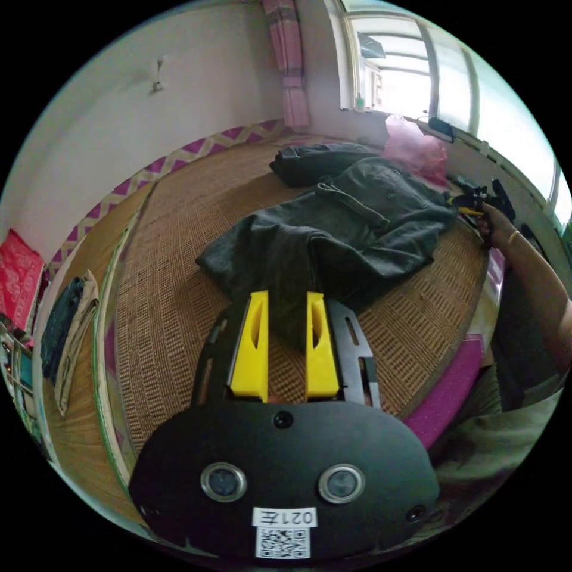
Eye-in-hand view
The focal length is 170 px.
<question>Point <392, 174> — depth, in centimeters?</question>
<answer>37.9</answer>
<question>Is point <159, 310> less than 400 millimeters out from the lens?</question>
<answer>Yes.</answer>
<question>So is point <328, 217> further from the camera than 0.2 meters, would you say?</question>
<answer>Yes.</answer>
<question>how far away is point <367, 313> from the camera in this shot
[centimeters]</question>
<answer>23.0</answer>
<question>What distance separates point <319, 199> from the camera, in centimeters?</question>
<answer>37.6</answer>
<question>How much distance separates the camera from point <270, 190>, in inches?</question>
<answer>19.3</answer>
